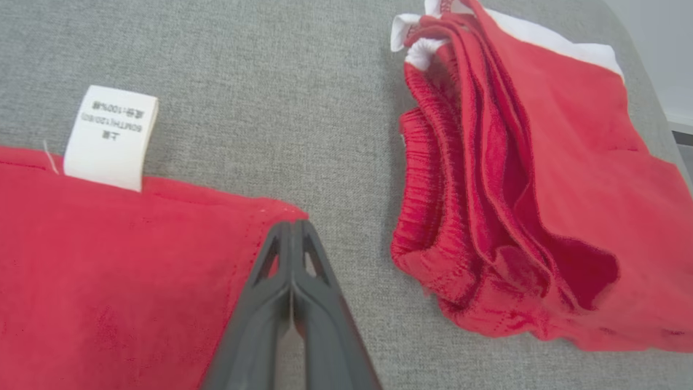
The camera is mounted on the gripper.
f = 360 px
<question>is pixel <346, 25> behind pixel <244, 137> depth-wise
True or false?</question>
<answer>true</answer>
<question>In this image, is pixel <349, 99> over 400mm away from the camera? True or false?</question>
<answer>false</answer>
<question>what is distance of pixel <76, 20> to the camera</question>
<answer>around 158mm</answer>
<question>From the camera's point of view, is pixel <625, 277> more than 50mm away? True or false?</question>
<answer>true</answer>
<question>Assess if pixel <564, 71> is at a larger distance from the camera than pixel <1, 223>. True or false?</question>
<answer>true</answer>
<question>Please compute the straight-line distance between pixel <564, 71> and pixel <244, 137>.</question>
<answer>around 168mm</answer>
